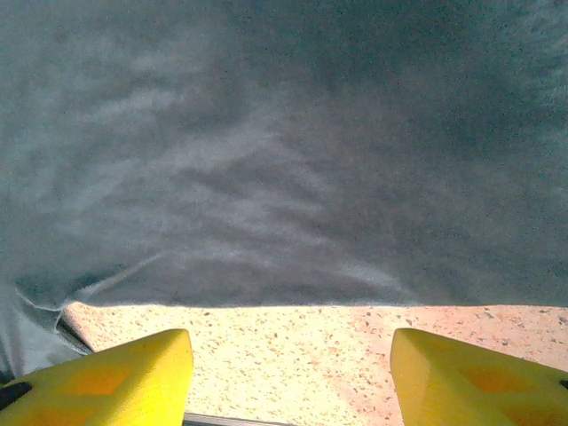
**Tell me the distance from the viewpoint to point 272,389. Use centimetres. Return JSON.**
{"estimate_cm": 23.4}

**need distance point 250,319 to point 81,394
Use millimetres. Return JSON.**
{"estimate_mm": 155}

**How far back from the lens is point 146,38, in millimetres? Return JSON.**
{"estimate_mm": 162}

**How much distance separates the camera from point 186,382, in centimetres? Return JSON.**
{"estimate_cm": 9.0}

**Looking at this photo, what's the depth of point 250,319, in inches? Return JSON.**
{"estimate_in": 8.4}

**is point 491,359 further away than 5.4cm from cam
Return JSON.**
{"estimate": true}

